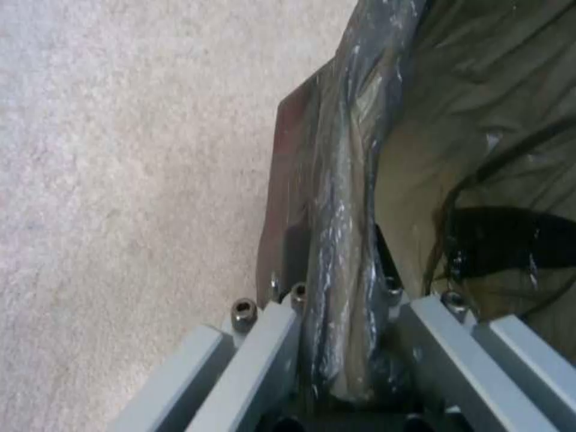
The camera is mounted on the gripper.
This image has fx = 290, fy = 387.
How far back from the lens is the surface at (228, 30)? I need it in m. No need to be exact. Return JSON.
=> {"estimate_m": 0.44}
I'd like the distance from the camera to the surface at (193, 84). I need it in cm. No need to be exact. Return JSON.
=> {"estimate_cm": 41}
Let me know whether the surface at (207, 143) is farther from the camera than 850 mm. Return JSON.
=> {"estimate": false}
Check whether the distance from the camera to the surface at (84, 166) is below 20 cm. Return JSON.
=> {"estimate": false}
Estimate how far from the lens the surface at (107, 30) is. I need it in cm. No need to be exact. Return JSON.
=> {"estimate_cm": 39}
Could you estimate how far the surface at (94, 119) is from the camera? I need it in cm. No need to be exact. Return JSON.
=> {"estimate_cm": 37}
